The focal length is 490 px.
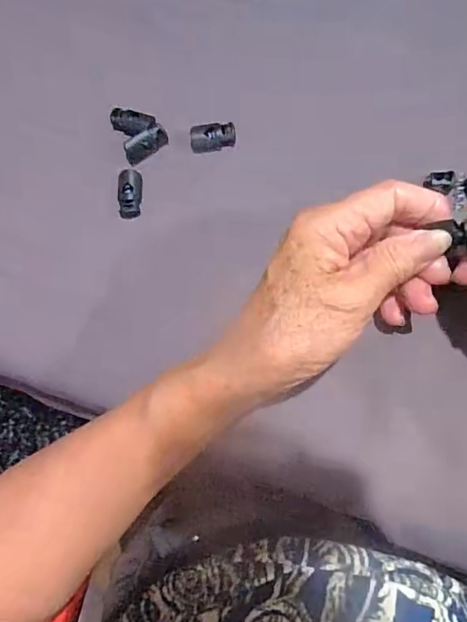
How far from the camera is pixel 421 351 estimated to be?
10.96 inches

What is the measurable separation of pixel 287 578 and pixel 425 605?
0.255 feet

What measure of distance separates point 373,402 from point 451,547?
0.087 m

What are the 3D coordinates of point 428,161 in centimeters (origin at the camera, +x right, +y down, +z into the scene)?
(27.2, -20.7, 69.6)

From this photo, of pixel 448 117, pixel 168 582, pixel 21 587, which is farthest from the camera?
pixel 448 117

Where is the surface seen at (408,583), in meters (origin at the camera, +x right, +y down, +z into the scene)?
(0.099, 0.154, 0.269)

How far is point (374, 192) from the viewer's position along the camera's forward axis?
236 mm

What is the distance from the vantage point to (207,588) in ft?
0.985

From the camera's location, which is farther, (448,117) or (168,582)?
(448,117)

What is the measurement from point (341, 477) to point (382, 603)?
0.231 feet

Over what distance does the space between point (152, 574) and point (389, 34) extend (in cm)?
66.8

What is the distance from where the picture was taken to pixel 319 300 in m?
0.222

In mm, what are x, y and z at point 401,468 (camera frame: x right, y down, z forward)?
(94, 88, 270)

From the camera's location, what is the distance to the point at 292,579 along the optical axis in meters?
0.282

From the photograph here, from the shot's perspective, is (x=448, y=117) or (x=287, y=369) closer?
(x=287, y=369)

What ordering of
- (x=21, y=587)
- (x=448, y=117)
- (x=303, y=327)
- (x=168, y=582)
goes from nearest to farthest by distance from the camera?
1. (x=303, y=327)
2. (x=21, y=587)
3. (x=168, y=582)
4. (x=448, y=117)

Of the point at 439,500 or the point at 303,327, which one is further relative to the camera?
the point at 439,500

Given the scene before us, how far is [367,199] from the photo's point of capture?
23.5 centimetres

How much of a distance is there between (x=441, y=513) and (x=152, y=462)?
0.523ft

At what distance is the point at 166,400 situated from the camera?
0.236 metres

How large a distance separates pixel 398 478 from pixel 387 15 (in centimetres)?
61.4

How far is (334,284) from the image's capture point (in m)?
0.223

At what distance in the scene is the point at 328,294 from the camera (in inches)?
8.69
